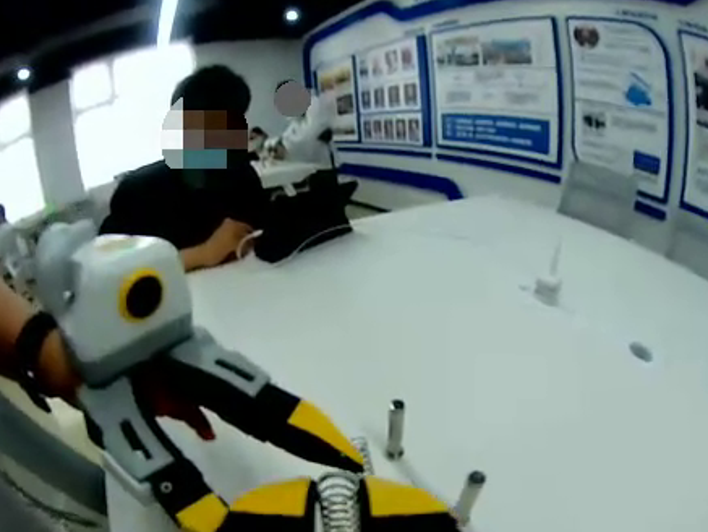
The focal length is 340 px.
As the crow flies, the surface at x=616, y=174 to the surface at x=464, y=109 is 1380 millimeters.
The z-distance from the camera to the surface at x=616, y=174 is 1423 millimeters.
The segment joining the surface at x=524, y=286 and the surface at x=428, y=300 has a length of 172 millimeters.
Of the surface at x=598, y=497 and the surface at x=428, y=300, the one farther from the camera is the surface at x=428, y=300.
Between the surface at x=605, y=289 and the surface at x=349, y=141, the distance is 3927 millimeters.
